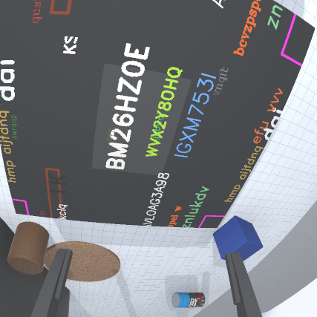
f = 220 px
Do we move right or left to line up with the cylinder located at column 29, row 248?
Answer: Left.
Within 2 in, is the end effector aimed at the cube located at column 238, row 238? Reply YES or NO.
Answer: NO.
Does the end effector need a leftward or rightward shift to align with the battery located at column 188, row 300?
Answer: Right.
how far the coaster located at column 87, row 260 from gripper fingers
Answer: 14.1 cm.
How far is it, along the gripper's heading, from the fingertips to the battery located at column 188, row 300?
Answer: 5.9 cm.
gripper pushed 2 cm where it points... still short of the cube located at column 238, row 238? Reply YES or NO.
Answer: YES.
